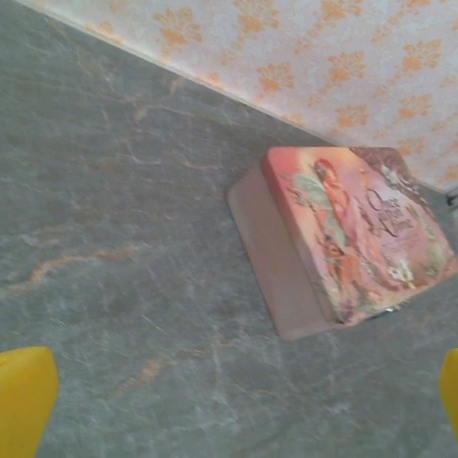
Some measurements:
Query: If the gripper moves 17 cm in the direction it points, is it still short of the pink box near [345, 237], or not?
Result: Yes.
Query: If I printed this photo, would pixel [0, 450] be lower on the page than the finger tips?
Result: Yes.
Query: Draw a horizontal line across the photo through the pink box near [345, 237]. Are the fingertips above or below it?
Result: Below.
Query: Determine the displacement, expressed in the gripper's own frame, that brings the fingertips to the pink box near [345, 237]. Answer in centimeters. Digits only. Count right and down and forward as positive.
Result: [9.5, 10.3, 26.1]
